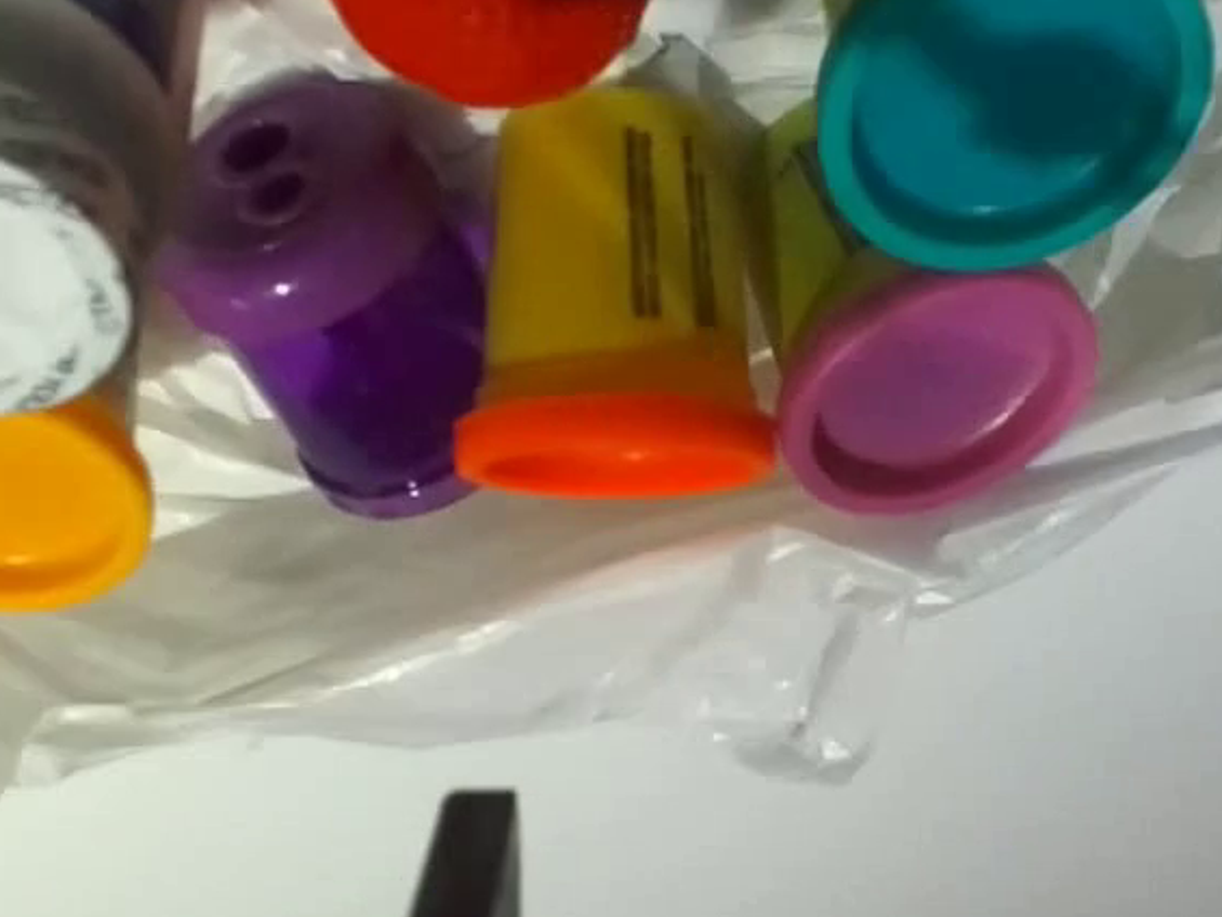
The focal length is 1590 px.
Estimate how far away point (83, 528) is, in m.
0.258
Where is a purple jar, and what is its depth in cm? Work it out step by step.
Pixel: (344, 329)
Edges: (314, 482), (335, 76)
Apparent size = sqrt((335 - 314)^2 + (482 - 76)^2) = 407 px
True size: about 6.7 cm
Depth = focal length * true size / apparent size = 1590 * 6.7 / 407 = 26.2 cm
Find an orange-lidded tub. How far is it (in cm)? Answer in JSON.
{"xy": [623, 245], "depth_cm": 23.6}
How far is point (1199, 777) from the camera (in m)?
0.496
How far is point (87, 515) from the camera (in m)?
0.255
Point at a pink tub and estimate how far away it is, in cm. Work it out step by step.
Pixel: (935, 394)
Edges: (764, 270), (1042, 454)
Apparent size = sqrt((1042 - 764)^2 + (454 - 270)^2) = 333 px
True size: about 5.2 cm
Depth = focal length * true size / apparent size = 1590 * 5.2 / 333 = 24.8 cm
